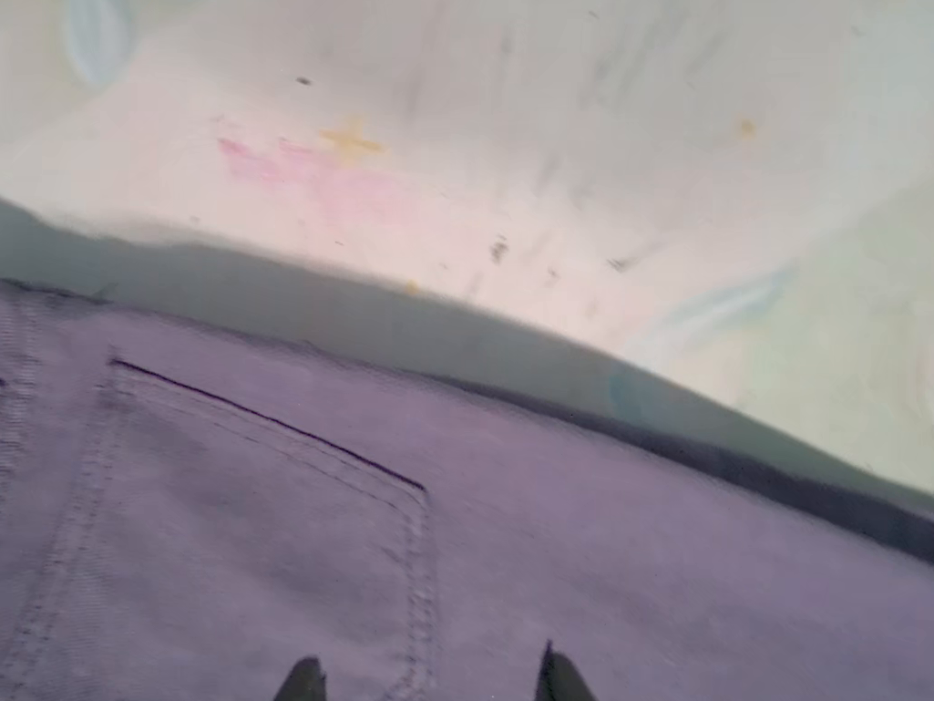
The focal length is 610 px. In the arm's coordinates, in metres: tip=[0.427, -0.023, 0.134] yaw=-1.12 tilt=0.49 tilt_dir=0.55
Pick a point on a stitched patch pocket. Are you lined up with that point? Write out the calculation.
Stitched patch pocket: at (241, 542)
Spot straight below the gripper: (453, 471)
Gap right in the picture ≈ -0.076 m
Gap up in the picture ≈ -0.026 m
Picture right, in the arm's axes = (cos(yaw), sin(yaw)) = (cos(-1.12), sin(-1.12)) = (0.436, -0.900)
Picture up, in the arm's axes = (-sin(yaw), cos(yaw)) = (0.900, 0.436)
Move = gap right × picture right + gap up × picture up = -0.076 × (0.436, -0.900) + (-0.026) × (0.900, 0.436) = (-0.057, 0.057) m
Target = tip + move = (0.427, -0.023) + (-0.057, 0.057) = (0.370, 0.034) m
Length of the move = √((-0.057)² + 0.057²) = 0.081 m
Lined up (within 0.02 m)? 0.081 ≥ 0.02, so no
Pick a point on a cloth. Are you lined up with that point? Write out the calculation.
Cloth: at (113, 504)
Spot straight below the gripper: (453, 471)
Gap right in the picture ≈ -0.120 m
Gap up in the picture ≈ -0.012 m
Picture right, in the arm's axes = (cos(yaw), sin(yaw)) = (cos(-1.12), sin(-1.12)) = (0.436, -0.900)
Picture up, in the arm's axes = (-sin(yaw), cos(yaw)) = (0.900, 0.436)
Move = gap right × picture right + gap up × picture up = -0.120 × (0.436, -0.900) + (-0.012) × (0.900, 0.436) = (-0.063, 0.103) m
Target = tip + move = (0.427, -0.023) + (-0.063, 0.103) = (0.364, 0.080) m
Length of the move = √((-0.063)² + 0.103²) = 0.121 m
Lined up (within 0.02 m)? 0.121 ≥ 0.02, so no
